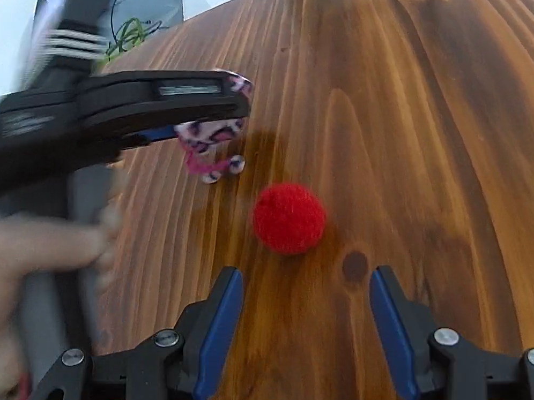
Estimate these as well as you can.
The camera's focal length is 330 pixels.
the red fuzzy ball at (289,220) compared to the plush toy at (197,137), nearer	The red fuzzy ball
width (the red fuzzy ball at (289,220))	4.0 centimeters
